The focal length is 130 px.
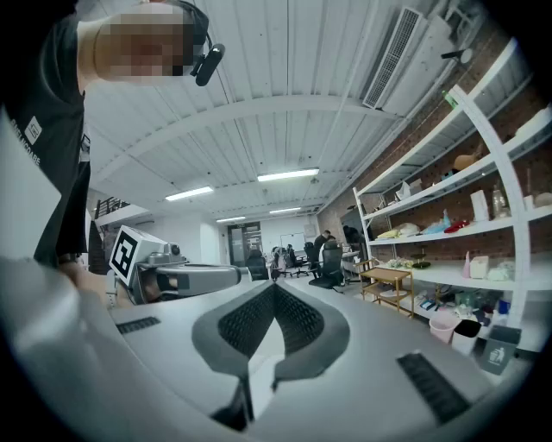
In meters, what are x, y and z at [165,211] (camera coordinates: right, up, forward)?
(-3.986, 0.177, 3.765)

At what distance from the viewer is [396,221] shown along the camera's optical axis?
178.5 cm

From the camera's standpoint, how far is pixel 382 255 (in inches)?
86.57

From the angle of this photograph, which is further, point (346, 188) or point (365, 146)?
point (346, 188)

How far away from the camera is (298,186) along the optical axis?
377.1cm

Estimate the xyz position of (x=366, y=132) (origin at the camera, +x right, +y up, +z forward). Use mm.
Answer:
(1608, 1522, 1830)

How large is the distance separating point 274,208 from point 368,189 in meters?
3.49

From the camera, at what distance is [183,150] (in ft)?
5.76

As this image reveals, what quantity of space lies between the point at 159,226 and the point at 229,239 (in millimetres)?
2837

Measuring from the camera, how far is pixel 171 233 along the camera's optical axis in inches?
154.53

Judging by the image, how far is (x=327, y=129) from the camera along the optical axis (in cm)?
180.6

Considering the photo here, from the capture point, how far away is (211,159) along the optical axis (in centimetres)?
214.6

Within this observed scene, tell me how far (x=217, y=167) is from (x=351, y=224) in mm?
3079

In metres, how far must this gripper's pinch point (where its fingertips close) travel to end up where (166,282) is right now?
0.12

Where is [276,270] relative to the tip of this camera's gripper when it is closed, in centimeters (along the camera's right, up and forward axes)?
(-2.8, -134.6, 313.8)

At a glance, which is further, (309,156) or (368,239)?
(309,156)

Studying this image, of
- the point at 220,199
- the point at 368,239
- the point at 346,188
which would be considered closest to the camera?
the point at 368,239

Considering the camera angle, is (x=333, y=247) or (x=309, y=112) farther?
(x=333, y=247)

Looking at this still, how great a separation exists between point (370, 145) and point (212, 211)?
524.9cm

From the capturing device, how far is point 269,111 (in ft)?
4.14

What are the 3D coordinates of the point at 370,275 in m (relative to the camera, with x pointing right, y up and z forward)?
(1.098, -0.698, 1.275)

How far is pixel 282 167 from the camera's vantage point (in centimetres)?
275.4

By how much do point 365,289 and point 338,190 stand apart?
3.09m

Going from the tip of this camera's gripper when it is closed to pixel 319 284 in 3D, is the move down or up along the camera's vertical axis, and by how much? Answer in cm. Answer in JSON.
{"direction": "down", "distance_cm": 108.7}

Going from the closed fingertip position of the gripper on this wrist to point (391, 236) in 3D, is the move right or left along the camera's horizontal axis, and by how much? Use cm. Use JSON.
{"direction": "right", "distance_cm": 155.1}

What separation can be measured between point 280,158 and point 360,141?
1.61 meters

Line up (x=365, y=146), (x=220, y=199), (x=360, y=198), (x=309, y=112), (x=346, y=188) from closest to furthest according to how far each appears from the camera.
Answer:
(x=309, y=112), (x=365, y=146), (x=360, y=198), (x=346, y=188), (x=220, y=199)
